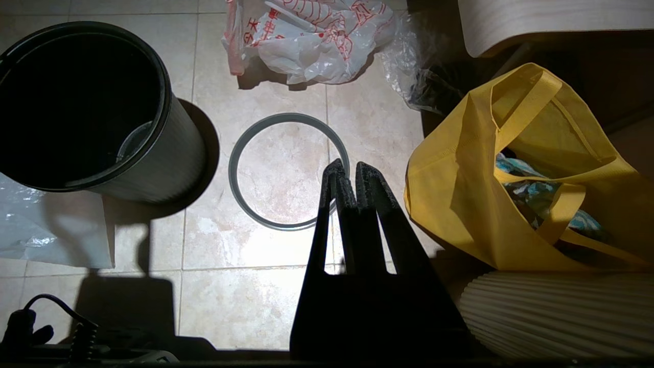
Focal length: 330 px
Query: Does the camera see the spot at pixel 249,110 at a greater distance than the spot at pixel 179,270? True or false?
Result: true
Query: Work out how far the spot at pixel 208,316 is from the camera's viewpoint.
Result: It's 25.9 inches away.
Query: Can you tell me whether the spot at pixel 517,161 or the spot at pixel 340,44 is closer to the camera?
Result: That's the spot at pixel 517,161.
